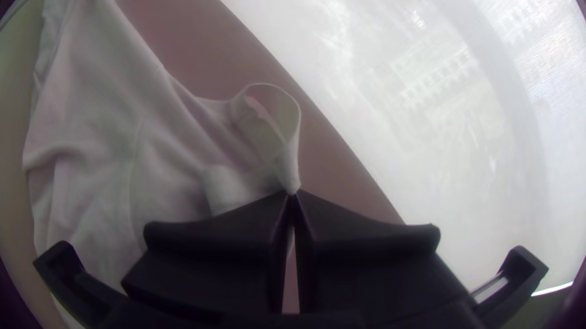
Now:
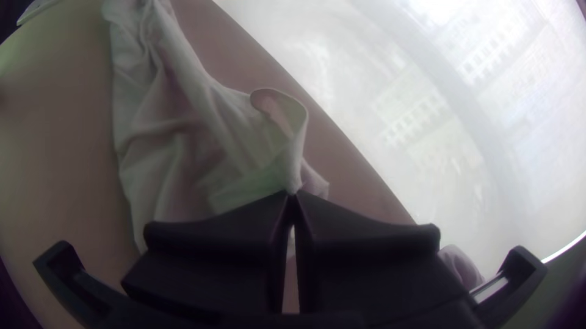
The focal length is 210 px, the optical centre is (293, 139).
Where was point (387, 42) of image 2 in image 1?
out of view
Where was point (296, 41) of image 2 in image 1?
out of view
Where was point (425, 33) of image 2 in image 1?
out of view
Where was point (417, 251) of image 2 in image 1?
on the gripper
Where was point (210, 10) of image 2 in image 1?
out of view
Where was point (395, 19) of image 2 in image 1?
out of view
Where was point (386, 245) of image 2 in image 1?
on the gripper
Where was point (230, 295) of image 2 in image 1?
on the gripper
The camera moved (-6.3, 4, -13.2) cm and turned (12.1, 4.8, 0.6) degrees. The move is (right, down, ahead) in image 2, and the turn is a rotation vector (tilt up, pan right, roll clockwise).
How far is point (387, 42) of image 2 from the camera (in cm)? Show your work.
Match in image 1: out of view, so can't triangulate
Depth by eye ≈ 42.4 cm
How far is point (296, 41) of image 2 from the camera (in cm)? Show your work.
Match in image 1: out of view, so can't triangulate
Depth by eye ≈ 55.2 cm
